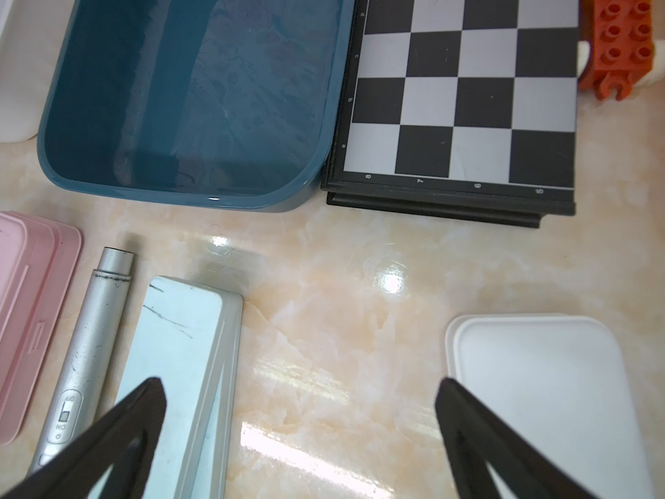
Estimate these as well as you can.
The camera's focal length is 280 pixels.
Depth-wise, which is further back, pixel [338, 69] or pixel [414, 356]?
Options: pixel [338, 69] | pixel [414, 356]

pixel [414, 356]

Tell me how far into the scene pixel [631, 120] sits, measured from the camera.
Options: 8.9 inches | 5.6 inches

8.9 inches

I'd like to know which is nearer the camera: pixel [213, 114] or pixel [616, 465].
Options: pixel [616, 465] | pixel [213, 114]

pixel [616, 465]

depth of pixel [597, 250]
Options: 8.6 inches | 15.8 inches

8.6 inches

